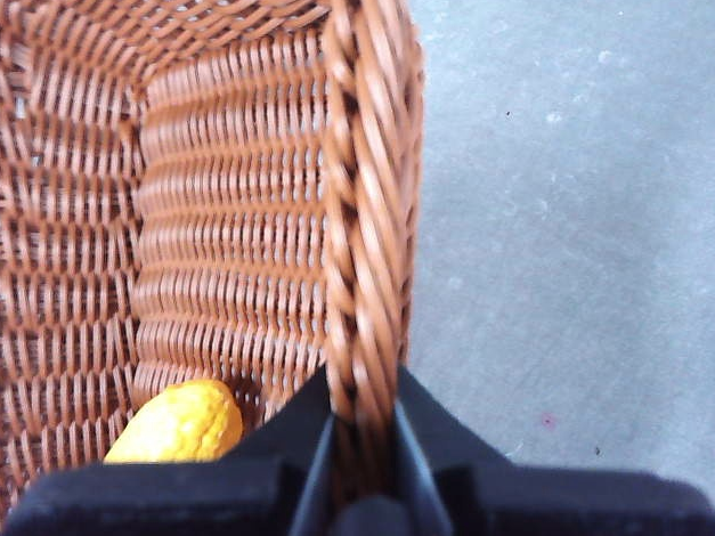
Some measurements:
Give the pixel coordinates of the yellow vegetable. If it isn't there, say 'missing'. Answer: (179,422)
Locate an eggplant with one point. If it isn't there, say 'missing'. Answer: missing
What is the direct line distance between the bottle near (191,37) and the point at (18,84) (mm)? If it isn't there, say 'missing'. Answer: missing
